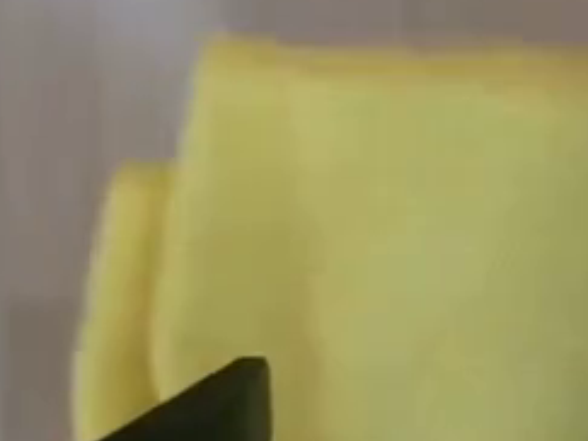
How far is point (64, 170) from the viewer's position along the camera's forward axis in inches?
9.30

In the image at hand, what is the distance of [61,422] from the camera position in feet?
0.765

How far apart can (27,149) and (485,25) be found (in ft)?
0.483

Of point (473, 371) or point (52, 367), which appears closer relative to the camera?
point (473, 371)

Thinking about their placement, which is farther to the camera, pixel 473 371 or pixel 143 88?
pixel 143 88

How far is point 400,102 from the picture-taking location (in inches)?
5.48

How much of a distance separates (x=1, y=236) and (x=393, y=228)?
0.155 metres

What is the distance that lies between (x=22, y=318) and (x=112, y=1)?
0.097 m

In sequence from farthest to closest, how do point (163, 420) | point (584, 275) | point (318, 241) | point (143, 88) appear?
point (143, 88), point (318, 241), point (584, 275), point (163, 420)

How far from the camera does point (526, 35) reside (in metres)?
0.153

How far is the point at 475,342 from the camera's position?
0.131 meters

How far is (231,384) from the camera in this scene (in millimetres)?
104

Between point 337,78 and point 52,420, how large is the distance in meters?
0.145

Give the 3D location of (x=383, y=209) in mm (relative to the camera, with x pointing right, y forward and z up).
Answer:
(16, 140, 2)

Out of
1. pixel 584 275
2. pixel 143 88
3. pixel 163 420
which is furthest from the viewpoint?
pixel 143 88

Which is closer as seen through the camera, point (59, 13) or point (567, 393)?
point (567, 393)

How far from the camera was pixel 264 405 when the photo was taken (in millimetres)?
114

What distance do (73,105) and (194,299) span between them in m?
0.097

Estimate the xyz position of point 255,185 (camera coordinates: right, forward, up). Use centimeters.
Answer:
(-0.7, 15.6, 0.7)

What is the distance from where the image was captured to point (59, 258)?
0.773 ft

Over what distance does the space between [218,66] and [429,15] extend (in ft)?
0.149

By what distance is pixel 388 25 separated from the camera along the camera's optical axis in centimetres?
17.3

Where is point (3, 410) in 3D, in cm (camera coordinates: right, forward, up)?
(-8.8, 25.0, -5.9)
